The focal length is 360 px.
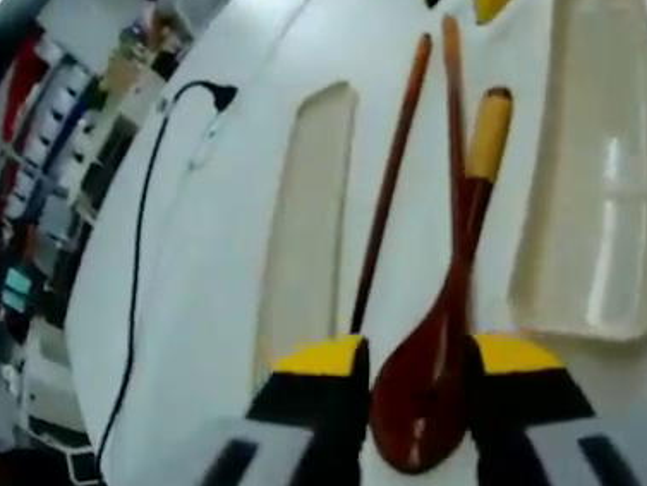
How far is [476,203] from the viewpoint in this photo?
0.458ft

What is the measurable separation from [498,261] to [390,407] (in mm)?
72

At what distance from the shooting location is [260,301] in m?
0.217

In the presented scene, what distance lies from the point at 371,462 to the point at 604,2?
0.267 m

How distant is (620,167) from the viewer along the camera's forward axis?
3.97 inches

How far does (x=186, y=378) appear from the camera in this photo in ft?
0.819

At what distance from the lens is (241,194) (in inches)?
11.18

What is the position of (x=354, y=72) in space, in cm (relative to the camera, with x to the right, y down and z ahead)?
(1.9, -12.7, 24.9)

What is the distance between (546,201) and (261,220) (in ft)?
0.603

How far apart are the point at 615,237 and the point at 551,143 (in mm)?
52

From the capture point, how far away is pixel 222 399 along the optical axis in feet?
0.698

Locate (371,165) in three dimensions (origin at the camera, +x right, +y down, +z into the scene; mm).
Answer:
(27, -43, 197)

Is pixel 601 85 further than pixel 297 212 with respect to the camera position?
No

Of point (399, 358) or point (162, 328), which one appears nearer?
point (399, 358)

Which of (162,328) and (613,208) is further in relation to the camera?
(162,328)

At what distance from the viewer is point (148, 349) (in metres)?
0.312

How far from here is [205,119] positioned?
0.443 metres
